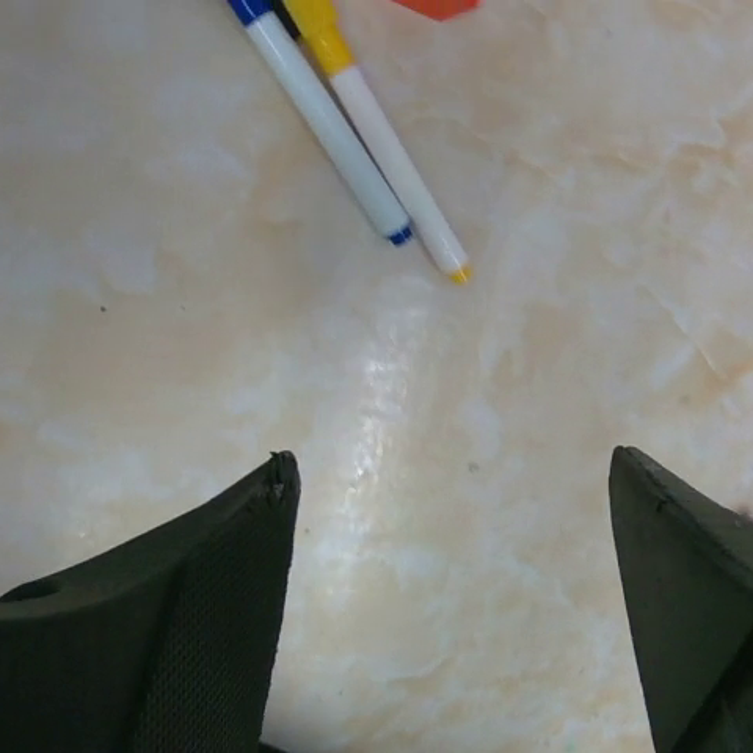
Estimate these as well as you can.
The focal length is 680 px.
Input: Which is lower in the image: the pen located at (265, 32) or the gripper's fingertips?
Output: The gripper's fingertips.
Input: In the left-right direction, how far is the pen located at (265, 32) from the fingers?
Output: Left: 5.1 centimetres.
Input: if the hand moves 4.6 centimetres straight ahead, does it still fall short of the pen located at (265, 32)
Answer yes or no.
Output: Yes.
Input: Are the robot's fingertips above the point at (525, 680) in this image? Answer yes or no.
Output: Yes.
